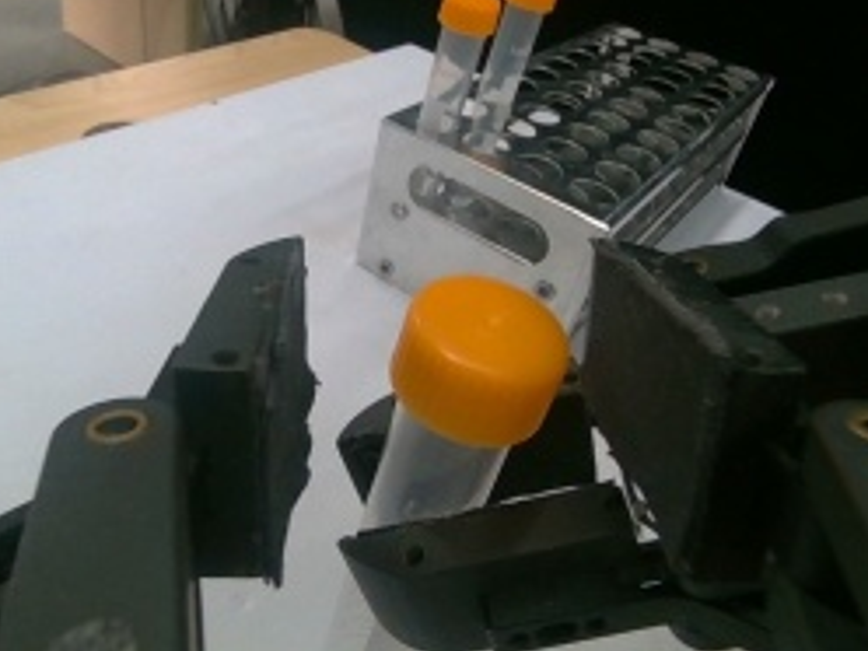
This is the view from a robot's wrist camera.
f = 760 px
Tell me the width of the orange cap @ (481, 344) in the real world.
Around 2 cm.
